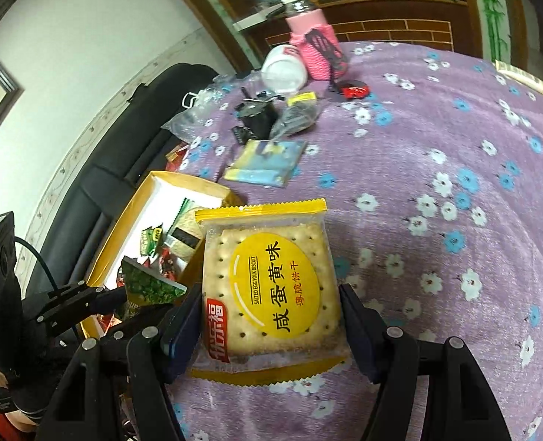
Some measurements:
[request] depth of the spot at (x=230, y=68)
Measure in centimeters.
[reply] Estimated at 143.8 cm.
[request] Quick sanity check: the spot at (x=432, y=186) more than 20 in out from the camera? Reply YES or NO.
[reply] NO
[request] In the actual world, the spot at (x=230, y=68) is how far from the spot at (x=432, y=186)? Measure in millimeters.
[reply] 1741 mm or so.
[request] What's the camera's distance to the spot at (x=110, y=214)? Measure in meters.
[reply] Depth: 0.918 m.
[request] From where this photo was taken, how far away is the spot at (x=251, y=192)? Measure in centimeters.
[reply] Close to 29.3 cm.
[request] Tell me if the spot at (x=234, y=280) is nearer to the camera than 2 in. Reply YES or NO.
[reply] NO
